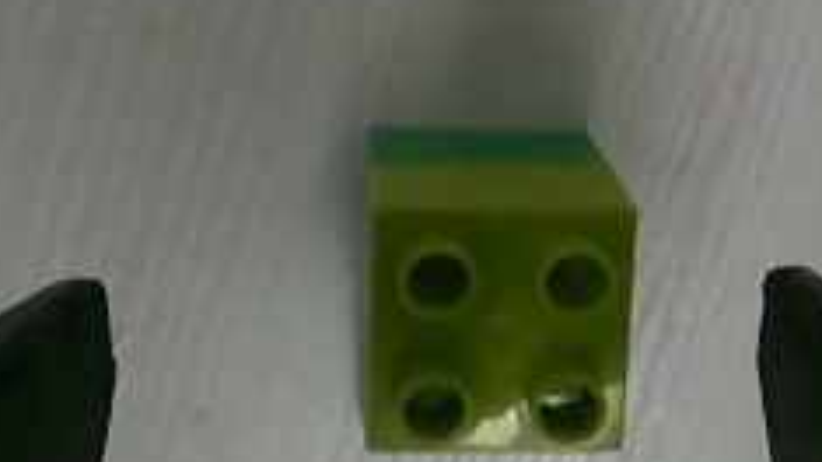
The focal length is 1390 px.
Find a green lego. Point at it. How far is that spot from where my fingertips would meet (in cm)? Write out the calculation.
Where the fingertips would meet: pixel (434, 308), depth ≈ 14.9 cm
Green lego: pixel (501, 232), depth ≈ 16.5 cm
Ahead = object depth − fingertip depth = 16.5 − 14.9 = 1.6 cm
Right of the fingertips ≈ 0.7 cm
Down from the fingertips ≈ -0.7 cm
Straight-line distance = √(ahead² + right² + down²) = √(1.6² + 0.7² + (-0.7)²) = 1.9 cm
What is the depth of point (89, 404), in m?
0.141
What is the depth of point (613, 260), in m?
0.166
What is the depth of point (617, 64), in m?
0.200
